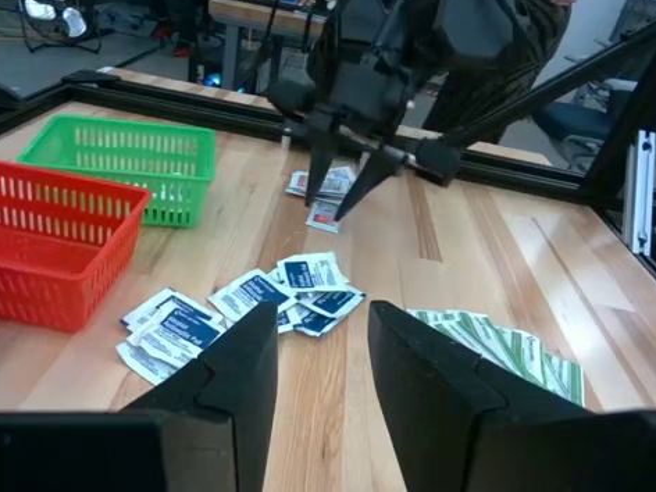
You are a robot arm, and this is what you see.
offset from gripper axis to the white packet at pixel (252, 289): Left 0.036 m, then down 0.092 m
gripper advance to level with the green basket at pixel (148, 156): 0.366 m
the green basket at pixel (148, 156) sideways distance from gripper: Left 0.152 m
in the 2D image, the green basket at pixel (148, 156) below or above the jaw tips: Above
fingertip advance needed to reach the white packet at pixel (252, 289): 0.213 m
